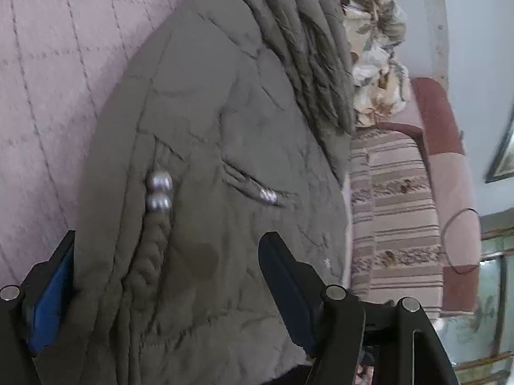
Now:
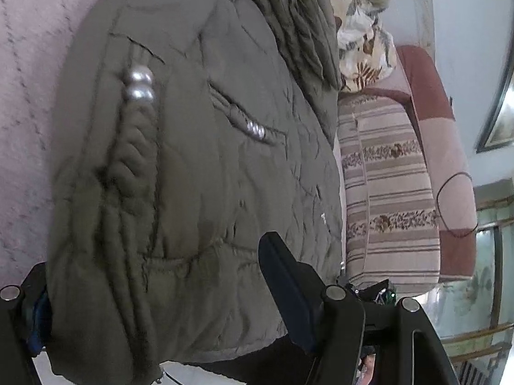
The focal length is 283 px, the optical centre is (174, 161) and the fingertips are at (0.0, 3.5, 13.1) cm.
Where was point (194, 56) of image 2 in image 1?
[212, 138]
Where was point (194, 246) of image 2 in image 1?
[187, 322]
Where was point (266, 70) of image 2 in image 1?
[282, 128]
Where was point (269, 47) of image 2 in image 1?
[287, 104]
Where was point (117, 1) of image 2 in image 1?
[144, 84]
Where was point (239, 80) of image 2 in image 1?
[255, 149]
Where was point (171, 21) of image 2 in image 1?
[192, 105]
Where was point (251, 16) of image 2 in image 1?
[271, 71]
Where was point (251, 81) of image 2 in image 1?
[267, 148]
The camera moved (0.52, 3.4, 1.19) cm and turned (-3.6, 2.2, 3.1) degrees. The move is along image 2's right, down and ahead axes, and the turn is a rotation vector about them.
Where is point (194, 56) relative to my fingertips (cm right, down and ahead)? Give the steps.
In image 1: (212, 138)
Lens distortion: small
Without the rotation = (212, 138) rotated by (3.6, -2.2, -3.1) degrees = (199, 118)
Disparity in y = 118 - 56 = 62 px
Pixels from centre = 118 - 161 = -43 px
Depth = (focal length * move down - pixels from centre * move ahead) / disparity = (283 * 3.4 - (-43) * 1.19) / 62 = (962.2 - (-51.17)) / 62 = 1013.37 / 62 = 16.3 cm
Right of the camera ~ 1.2 cm
Down from the camera ~ -6.4 cm
Offset = (right, down, depth) - fingertips = (1.2, -6.4, 16.3) - (0.0, 3.5, 13.1) = (1.2, -9.9, 3.2) cm
If I closed now, would that point be between the fingertips? no
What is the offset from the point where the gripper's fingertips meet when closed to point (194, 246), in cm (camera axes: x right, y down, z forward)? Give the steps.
In image 1: (187, 322)
Lens distortion: too large to triangulate
Depth by eye ~ 11.5 cm
Right of the camera = (x - centre x) * depth / focal length = (194 - 174) * 11.5 / 283 = 0.8 cm
Down from the camera = (y - centre y) * depth / focal length = (246 - 161) * 11.5 / 283 = 3.5 cm
Offset = (right, down, depth) - fingertips = (0.8, 3.5, 11.5) - (0.0, 3.5, 13.1) = (0.8, 0.0, -1.6) cm
If I closed now, would that point be between the fingertips? yes
